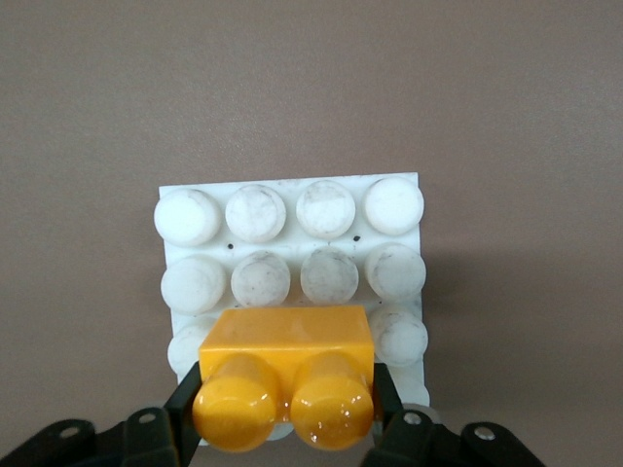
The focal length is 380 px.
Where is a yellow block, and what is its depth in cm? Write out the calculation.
Pixel: (297, 365)
Opposite edges: (204, 380), (372, 376)
Span in the image = √((372 − 204)² + (380 − 376)²) = 168 px
Real span ≈ 5.8 cm
Depth = focal length × real span ÷ span in the image = 380 × 5.8 ÷ 168 = 13.1 cm
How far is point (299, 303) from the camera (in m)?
0.194
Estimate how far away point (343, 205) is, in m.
0.172
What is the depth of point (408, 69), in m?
0.187
